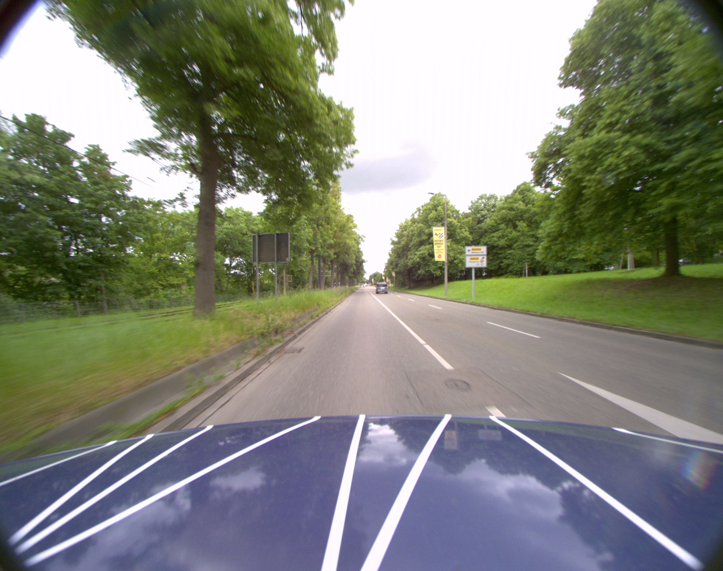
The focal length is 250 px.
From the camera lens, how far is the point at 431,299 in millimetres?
23342

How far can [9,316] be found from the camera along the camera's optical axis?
44.8 feet

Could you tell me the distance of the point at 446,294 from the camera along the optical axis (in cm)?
2628

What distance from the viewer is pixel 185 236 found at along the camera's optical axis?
29.5m

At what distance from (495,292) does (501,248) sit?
3112cm

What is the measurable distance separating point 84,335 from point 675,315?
50.1 feet

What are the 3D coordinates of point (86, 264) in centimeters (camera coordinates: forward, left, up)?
(1656, 1802, 155)

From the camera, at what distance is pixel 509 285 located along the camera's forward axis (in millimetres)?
22494

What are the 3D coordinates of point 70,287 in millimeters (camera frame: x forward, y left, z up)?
(16169, 18644, 40)

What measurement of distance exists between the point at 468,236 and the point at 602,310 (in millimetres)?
35208

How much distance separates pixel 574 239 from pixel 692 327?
10313 mm

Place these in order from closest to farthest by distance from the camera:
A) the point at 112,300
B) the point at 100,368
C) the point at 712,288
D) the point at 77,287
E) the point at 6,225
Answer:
the point at 100,368, the point at 712,288, the point at 6,225, the point at 77,287, the point at 112,300

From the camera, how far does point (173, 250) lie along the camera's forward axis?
2947cm

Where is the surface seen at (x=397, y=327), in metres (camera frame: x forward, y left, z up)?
(9.06, -1.21, -1.39)

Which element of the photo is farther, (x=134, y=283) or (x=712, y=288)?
(x=134, y=283)

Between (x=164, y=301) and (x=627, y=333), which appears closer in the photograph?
(x=627, y=333)

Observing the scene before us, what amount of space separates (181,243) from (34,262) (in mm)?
16298

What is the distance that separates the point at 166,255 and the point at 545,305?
106ft

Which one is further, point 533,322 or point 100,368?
point 533,322

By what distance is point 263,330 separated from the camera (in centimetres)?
657

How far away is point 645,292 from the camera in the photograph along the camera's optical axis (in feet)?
38.1

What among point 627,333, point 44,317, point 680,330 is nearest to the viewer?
point 680,330

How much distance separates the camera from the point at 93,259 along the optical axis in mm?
17682
